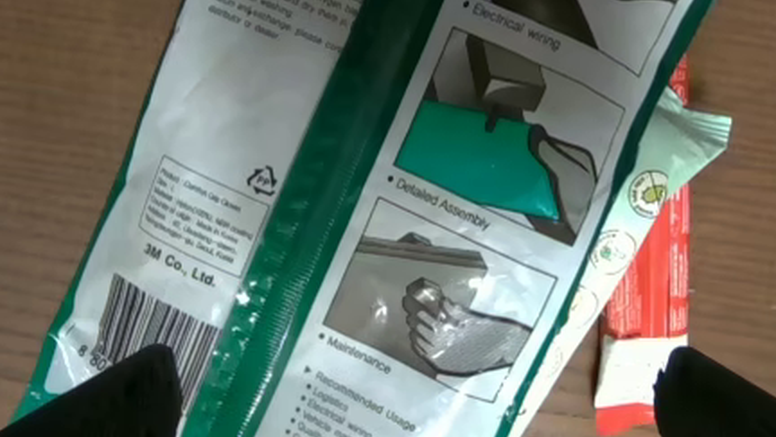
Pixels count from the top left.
Question: Break down the path from the hand to the packet seen at (687, 135) into its three gripper-frame parts.
a: right 77 mm / up 10 mm / forward 80 mm b: left 77 mm / up 10 mm / forward 80 mm
Answer: a

Question: Left/right offset of the barcode seen at (141, 322) with respect to the end effector?
a: right 77 mm b: left 77 mm
Answer: b

Question: How far past the fingertips, in the pointing direction, is the barcode seen at (141, 322)?
a: 59 mm b: 88 mm c: 133 mm d: 200 mm
Answer: a

